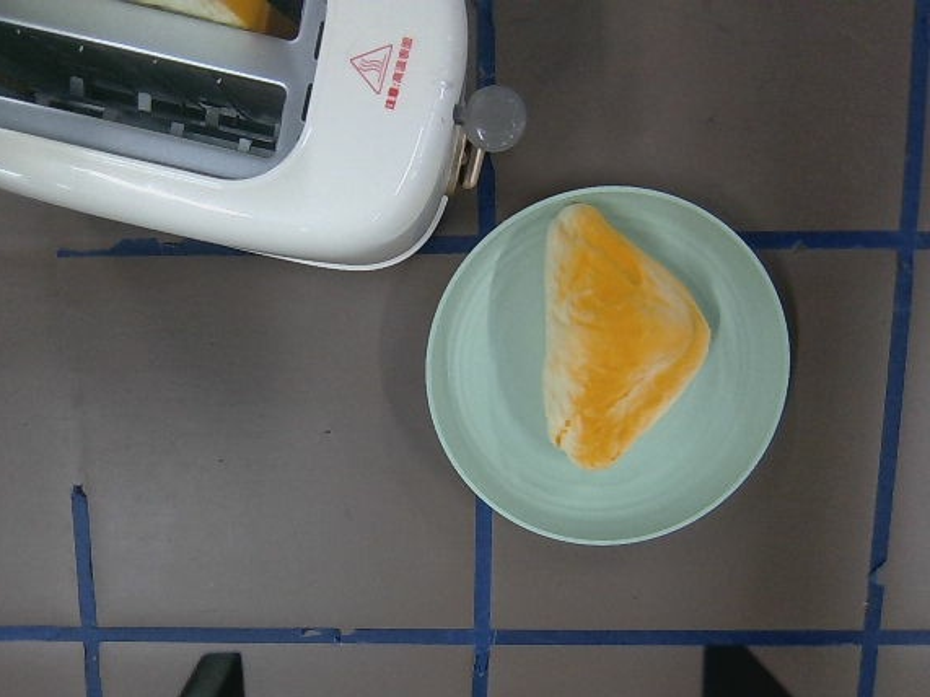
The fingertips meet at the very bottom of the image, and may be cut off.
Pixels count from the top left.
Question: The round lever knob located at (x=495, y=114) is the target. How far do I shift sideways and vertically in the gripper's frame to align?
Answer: right 19 mm / up 151 mm

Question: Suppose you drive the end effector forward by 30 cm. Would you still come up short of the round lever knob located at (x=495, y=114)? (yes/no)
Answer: no

